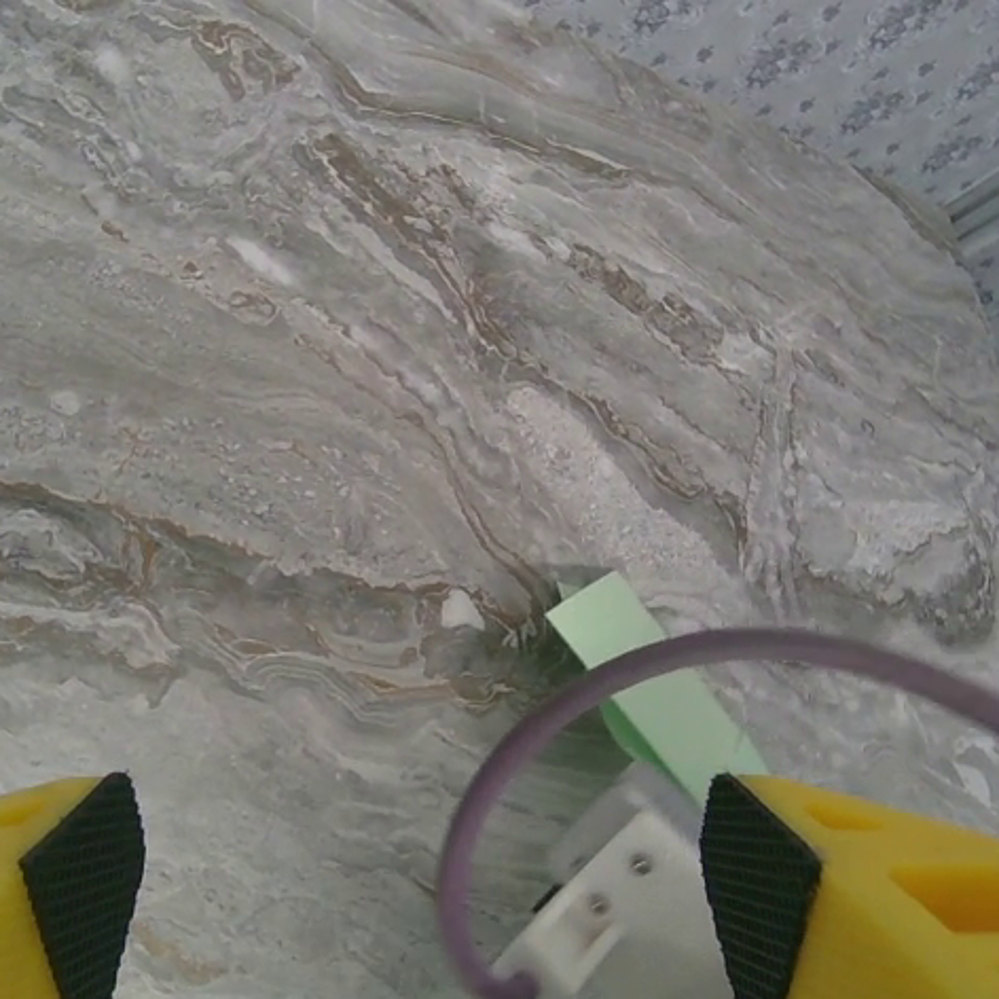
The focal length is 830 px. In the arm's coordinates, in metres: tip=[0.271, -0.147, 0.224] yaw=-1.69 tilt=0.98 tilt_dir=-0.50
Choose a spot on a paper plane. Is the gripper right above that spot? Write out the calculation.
Paper plane: pixel (655, 688)
Where the gripper would land: (101, 864)
Error right in the image ≈ 0.194 m
Error up in the image ≈ 0.067 m
Image right, in the arm's axes = (cos(yaw), sin(yaw)) = (cos(-1.69), sin(-1.69)) = (-0.119, -0.993)
Image up, in the arm's axes = (-sin(yaw), cos(yaw)) = (0.993, -0.119)
Move = error right × image right + error up × image up = 0.194 × (-0.119, -0.993) + 0.067 × (0.993, -0.119) = (0.043, -0.201) m
New position = tip + move = (0.271, -0.147) + (0.043, -0.201) = (0.314, -0.348) m
Length of the move = √(0.043² + (-0.201)²) = 0.206 m
Lined up (within 0.02 m)? 0.206 ≥ 0.02, so no
